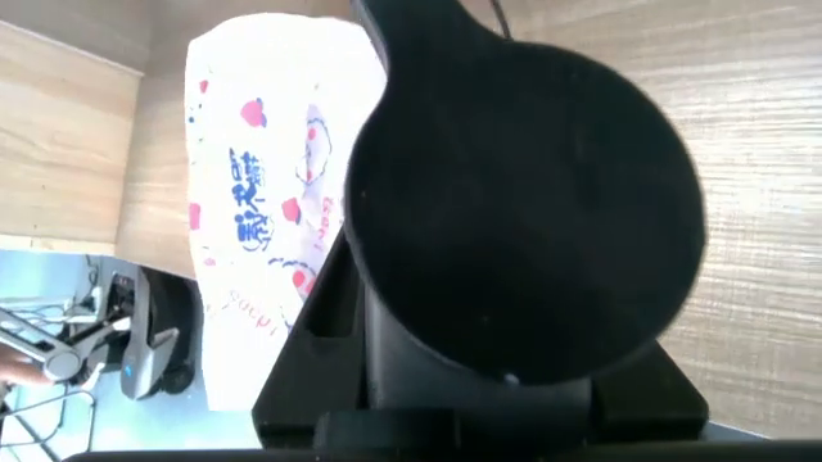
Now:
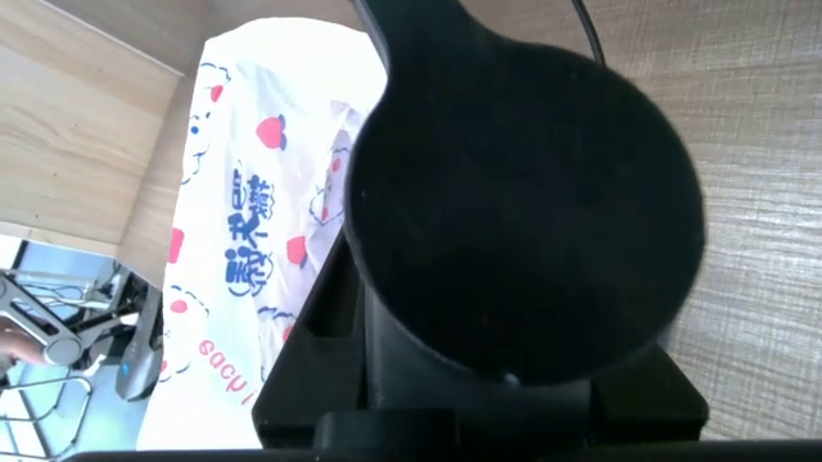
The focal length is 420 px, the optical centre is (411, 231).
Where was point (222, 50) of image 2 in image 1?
[206, 49]
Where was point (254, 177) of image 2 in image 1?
[246, 153]
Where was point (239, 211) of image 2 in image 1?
[239, 182]
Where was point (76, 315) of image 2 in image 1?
[63, 331]
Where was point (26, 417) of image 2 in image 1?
[30, 440]
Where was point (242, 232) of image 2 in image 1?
[244, 200]
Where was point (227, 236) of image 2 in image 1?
[234, 204]
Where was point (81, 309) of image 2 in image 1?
[66, 326]
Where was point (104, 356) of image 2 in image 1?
[103, 364]
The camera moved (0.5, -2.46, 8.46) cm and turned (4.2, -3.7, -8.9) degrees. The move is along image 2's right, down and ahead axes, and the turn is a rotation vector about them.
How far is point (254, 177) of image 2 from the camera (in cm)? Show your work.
Same point in image 1: (246, 153)
Lens distortion: small
With the camera's turn undone = (246, 153) rotated by (-4.2, 3.7, 8.9) degrees = (289, 164)
Parallax in x = 289 − 254 = 35 px
Pixels from centre = 289 − 411 = -122 px
Depth = (focal length × move right − pixels from centre × move ahead) / parallax = (420 × 0.5 − (-122) × 8.46) / 35 = (210 − (-1032.12)) / 35 = 1242.12 / 35 = 35.5 cm
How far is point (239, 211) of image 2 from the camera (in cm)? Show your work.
Same point in image 1: (239, 182)
Lens distortion: small
With the camera's turn undone = (239, 182) rotated by (-4.2, 3.7, 8.9) degrees = (278, 191)
Parallax in x = 278 − 239 = 39 px
Pixels from centre = 278 − 411 = -133 px
Depth = (focal length × move right − pixels from centre × move ahead) / parallax = (420 × 0.5 − (-133) × 8.46) / 39 = (210 − (-1125.18)) / 39 = 1335.18 / 39 = 34.2 cm
